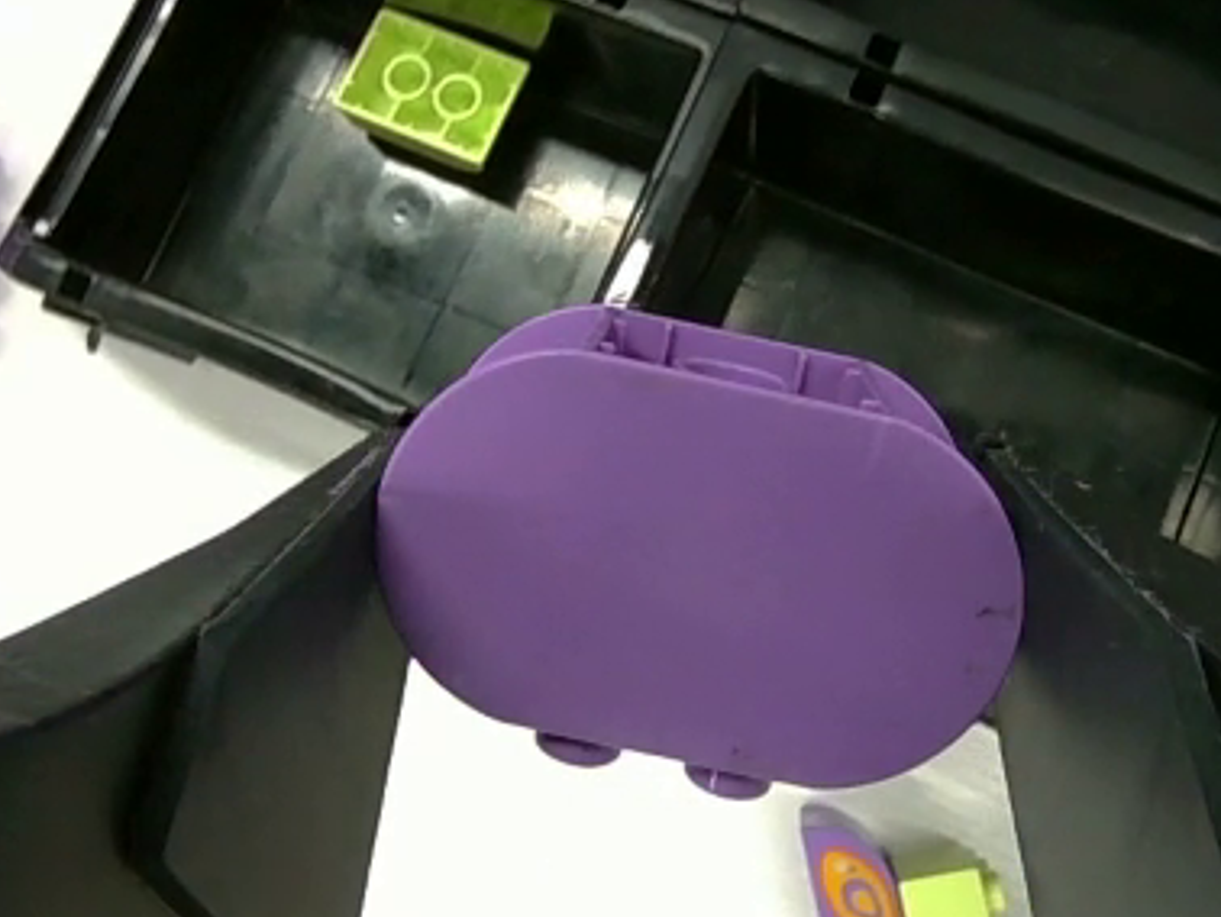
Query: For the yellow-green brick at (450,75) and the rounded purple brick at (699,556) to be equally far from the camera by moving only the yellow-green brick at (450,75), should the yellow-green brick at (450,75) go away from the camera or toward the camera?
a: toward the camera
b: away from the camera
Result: a
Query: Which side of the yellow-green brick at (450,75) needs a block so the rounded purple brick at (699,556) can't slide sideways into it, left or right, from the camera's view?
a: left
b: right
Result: b
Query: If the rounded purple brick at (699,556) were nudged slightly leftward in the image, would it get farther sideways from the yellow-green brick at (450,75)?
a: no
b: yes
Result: a
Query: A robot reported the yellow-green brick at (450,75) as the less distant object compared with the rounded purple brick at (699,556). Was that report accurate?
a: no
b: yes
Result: a
